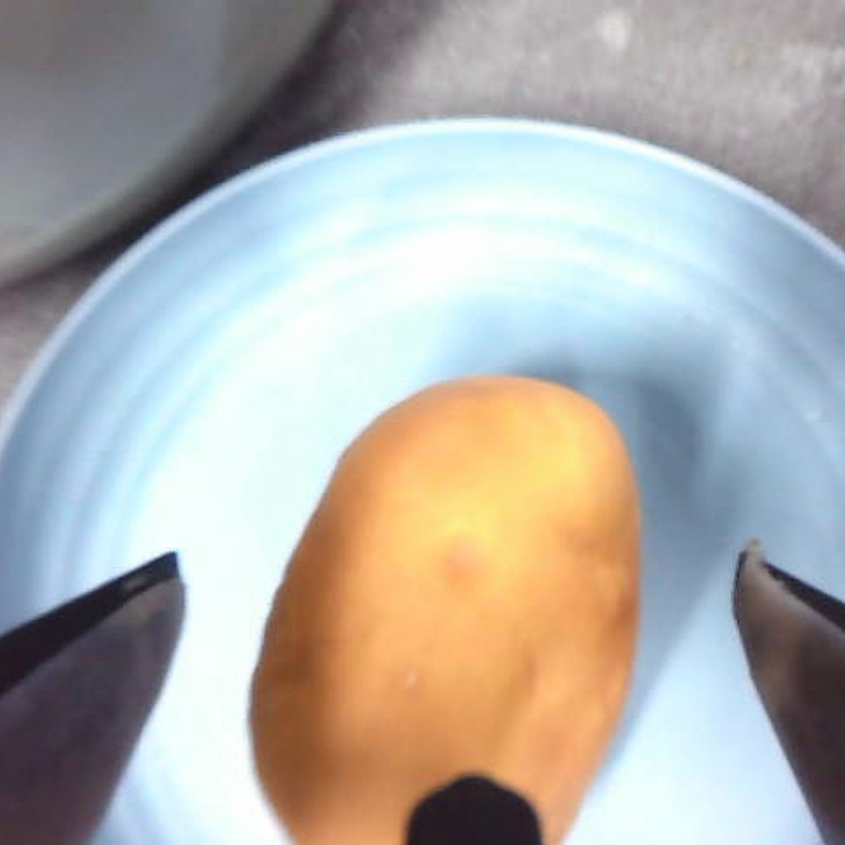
By how much should the gripper move forward to bring its tips level with the plate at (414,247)? Measure in cm.
5.7 cm

Lining up with the plate — what's the left/right and up/down move for the gripper? Measure in cm.
left: 1.0 cm, up: 4.6 cm

How far would my fingertips travel in a straight line to get to the potato? Measure in cm.
2.4 cm

